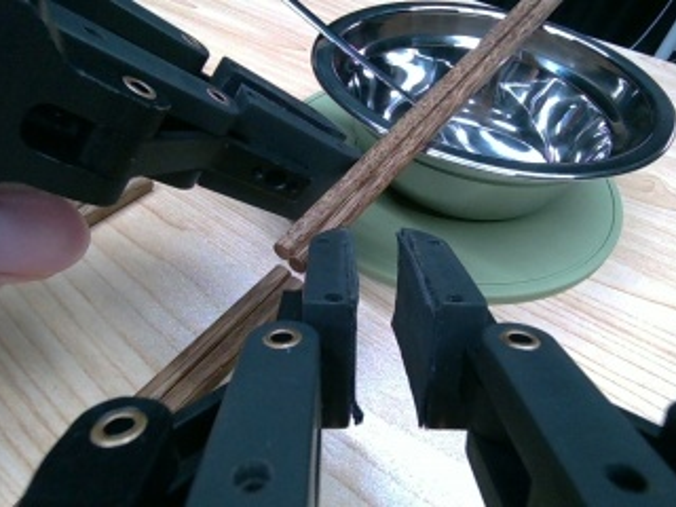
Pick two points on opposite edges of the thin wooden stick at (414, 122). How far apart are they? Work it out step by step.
True span ≈ 1.0 cm
Opposite edges: (405, 114), (429, 137)
Span in the image = √((429 − 405)² + (137 − 114)²) = 33 px
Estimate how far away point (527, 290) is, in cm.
16.7
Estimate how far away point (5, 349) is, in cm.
13.9
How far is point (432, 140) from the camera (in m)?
0.139
